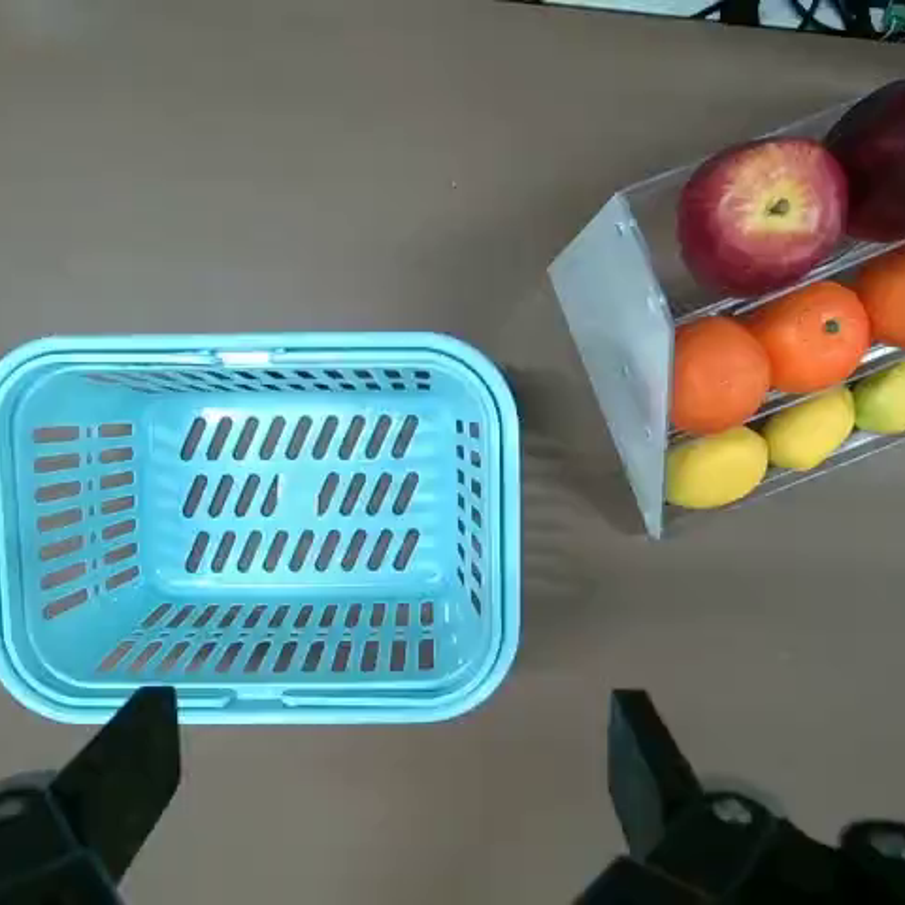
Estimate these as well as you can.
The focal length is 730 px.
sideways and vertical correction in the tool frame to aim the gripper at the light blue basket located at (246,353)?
10.8 cm left, 7.9 cm up
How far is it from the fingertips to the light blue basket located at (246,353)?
31.3 cm
